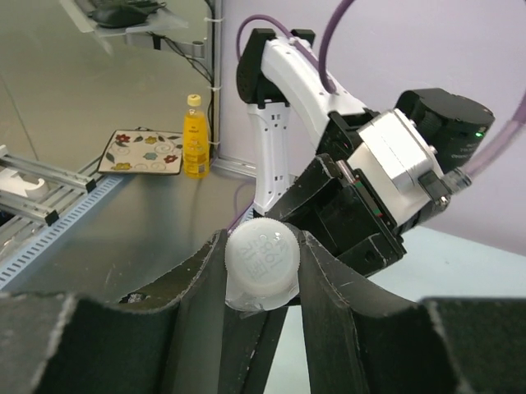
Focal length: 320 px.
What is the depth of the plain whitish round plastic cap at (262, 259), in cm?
13.0
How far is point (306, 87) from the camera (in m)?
0.374
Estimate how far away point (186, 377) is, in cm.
7.3
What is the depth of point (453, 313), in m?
0.033
